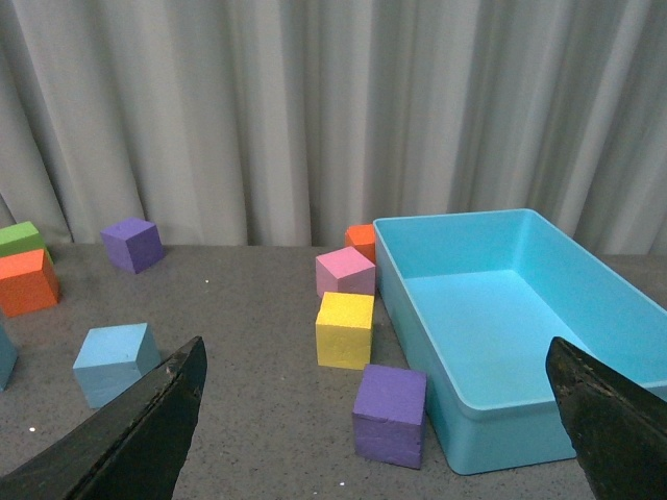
How far is the purple cube near (390, 414) from me, looking through this camera? -> 34.4 cm
Tell me how far into the scene the spot at (377, 244) sits, measured from the camera. -> 55.6 cm
distance from camera to the spot at (270, 384)? -> 45.0 cm
Along the viewing direction, how far away is the spot at (71, 193)? -> 68.8 cm
